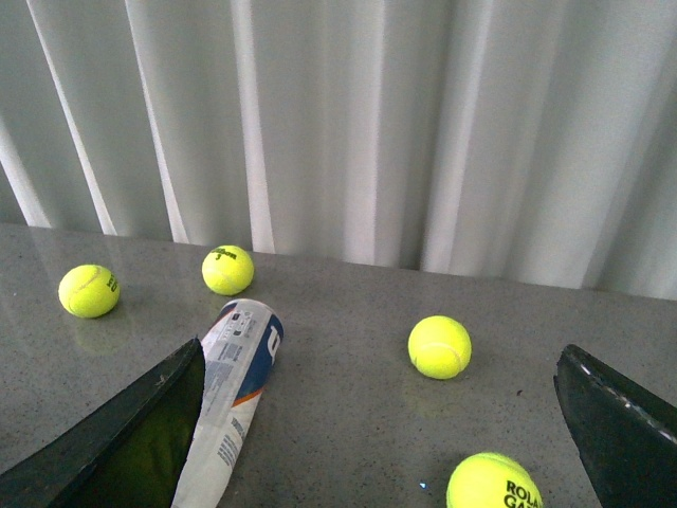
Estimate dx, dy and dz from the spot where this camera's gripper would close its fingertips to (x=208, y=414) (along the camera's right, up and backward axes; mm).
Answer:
(-113, -103, -238)

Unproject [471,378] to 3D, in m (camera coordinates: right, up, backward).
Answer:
(0.148, -0.133, -0.469)

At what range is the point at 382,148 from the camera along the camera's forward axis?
57.0 centimetres

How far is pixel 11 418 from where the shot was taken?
415 millimetres

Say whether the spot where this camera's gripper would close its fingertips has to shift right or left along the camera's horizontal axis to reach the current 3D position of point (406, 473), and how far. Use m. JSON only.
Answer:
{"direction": "right", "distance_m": 0.052}

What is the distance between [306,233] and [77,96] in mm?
388

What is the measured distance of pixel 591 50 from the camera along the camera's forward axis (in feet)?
1.587

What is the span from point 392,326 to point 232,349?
22.7 centimetres

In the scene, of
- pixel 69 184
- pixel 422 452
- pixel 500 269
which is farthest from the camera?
pixel 69 184

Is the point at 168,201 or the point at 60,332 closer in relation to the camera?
the point at 60,332

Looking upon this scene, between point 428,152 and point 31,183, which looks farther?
point 31,183

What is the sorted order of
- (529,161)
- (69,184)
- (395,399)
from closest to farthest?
(395,399) < (529,161) < (69,184)

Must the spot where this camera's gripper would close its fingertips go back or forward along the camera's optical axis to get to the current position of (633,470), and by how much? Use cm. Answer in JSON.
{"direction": "back", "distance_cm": 2.4}

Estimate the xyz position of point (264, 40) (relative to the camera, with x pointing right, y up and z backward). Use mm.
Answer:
(-93, 275, -526)

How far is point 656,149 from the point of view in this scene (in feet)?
1.764

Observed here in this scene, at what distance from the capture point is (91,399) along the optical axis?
436 mm

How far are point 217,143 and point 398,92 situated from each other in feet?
0.947

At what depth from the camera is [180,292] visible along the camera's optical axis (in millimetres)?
603

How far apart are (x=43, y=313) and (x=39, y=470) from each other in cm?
60.7

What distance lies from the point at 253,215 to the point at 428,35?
0.361 m

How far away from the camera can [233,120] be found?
616mm

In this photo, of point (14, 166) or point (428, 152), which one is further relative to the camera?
point (14, 166)

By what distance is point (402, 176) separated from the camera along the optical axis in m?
0.600

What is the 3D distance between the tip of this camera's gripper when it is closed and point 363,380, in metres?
0.381

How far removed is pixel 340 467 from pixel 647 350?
0.412 metres

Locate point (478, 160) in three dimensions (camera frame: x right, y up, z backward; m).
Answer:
(0.185, 0.131, -0.557)

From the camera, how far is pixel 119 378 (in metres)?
0.461
